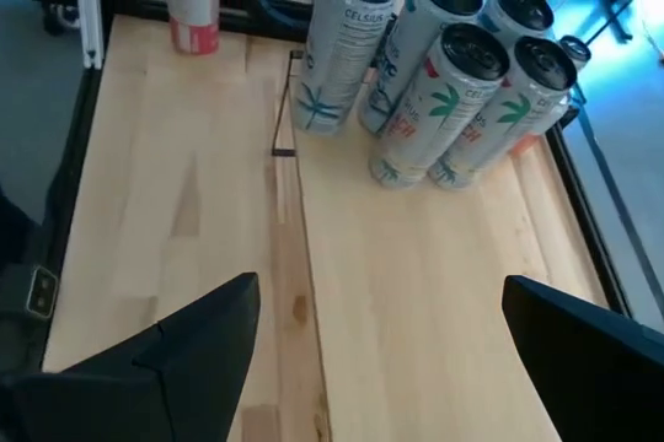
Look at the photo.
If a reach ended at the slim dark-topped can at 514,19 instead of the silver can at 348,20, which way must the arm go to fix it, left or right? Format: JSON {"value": "left"}
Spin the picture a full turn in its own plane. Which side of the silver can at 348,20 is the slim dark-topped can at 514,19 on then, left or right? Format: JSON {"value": "right"}
